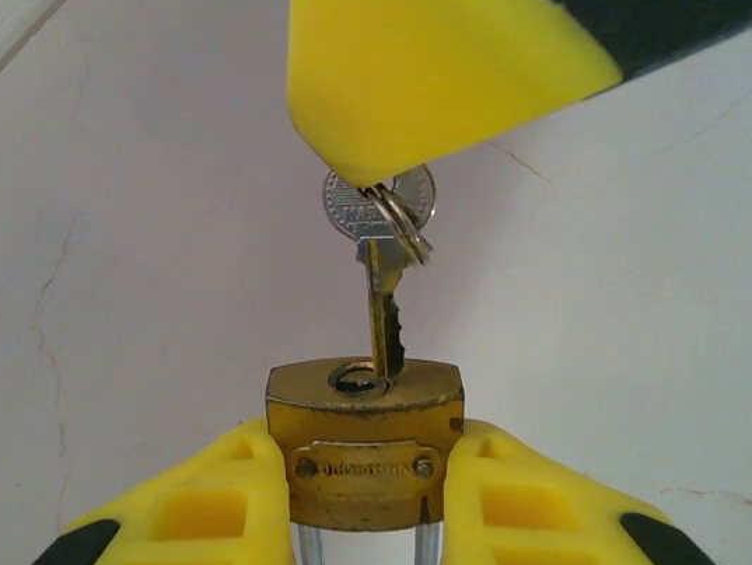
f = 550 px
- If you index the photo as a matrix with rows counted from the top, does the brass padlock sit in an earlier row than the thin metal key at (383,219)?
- no
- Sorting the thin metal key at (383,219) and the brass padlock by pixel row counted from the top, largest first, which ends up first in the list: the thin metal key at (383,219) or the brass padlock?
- the brass padlock
